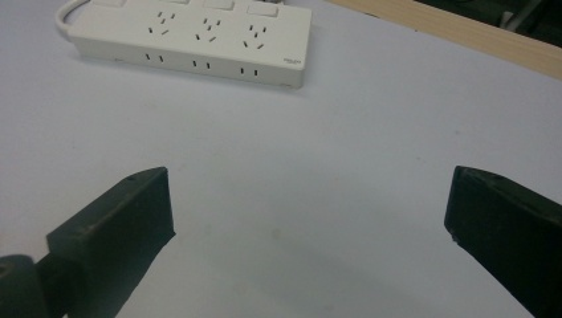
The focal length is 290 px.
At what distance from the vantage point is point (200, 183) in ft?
0.711

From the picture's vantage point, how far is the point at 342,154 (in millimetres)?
236

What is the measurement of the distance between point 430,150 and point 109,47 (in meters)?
0.295

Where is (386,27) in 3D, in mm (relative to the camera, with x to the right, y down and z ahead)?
(118, -147, 316)

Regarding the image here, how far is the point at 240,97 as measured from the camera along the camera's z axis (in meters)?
0.257

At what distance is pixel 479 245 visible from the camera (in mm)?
80

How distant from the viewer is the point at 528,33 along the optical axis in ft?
4.251

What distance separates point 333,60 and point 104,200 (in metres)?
0.261

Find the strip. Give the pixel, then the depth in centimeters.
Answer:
[192,40], 25.6 centimeters

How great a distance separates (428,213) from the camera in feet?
0.710

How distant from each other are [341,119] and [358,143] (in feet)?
0.088

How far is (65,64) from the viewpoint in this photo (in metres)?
0.268

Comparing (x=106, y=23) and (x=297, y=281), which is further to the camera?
(x=106, y=23)

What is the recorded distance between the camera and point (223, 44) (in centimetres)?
25.5

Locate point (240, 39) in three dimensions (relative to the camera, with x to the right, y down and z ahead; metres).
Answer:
(-0.035, -0.109, 0.260)

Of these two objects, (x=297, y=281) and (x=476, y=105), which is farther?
(x=476, y=105)

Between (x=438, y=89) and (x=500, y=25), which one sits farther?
(x=500, y=25)

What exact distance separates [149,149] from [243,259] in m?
0.115
